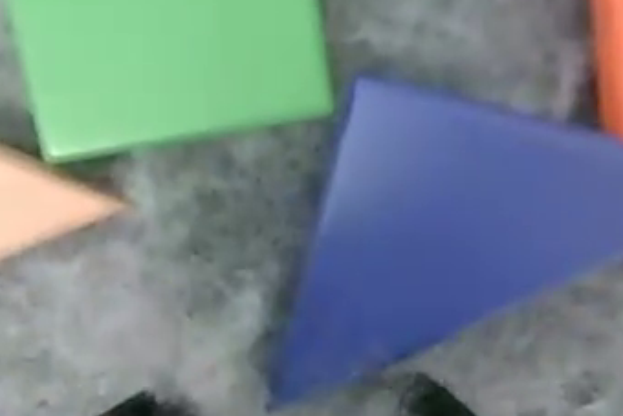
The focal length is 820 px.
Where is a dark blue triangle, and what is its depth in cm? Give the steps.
Location: (462, 206)
Endpoints: (428, 91), (521, 300)
Apparent size = sqrt((521 - 428)^2 + (300 - 91)^2) = 229 px
Physical size ≈ 2.9 cm
Depth = focal length * physical size / apparent size = 820 * 2.9 / 229 = 10.4 cm
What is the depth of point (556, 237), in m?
0.101
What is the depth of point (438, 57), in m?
0.106
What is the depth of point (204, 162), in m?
0.110
